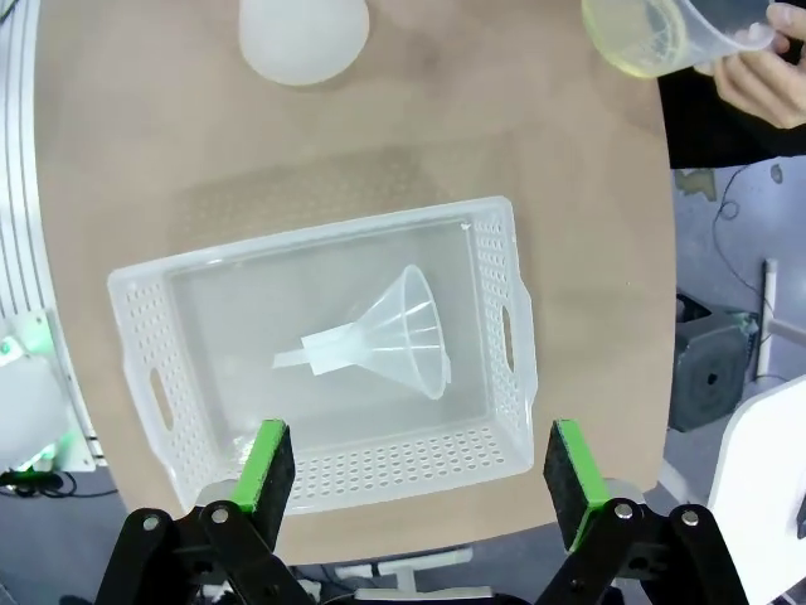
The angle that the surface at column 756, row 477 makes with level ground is 1 deg.
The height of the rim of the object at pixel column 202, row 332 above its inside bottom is 0.076 metres.
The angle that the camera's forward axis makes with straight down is 13 deg.
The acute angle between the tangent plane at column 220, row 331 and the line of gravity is 89 deg.
